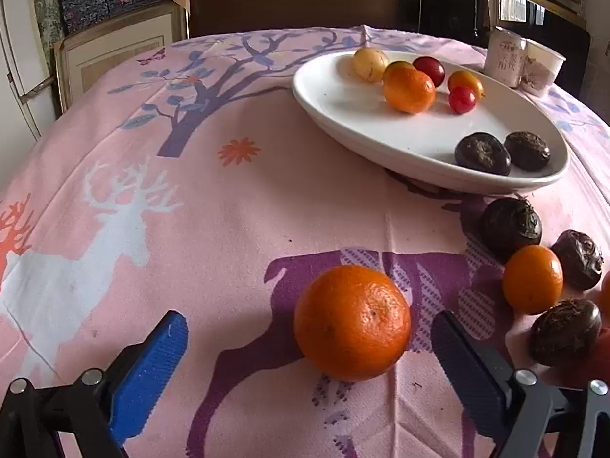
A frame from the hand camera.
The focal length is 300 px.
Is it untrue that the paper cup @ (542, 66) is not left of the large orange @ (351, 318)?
No

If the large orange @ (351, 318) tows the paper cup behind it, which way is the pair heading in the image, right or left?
Left

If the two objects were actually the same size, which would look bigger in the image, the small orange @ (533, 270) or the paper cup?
The small orange

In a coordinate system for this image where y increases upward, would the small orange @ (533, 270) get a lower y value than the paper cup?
Yes

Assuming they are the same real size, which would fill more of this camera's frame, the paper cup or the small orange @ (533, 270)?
The small orange

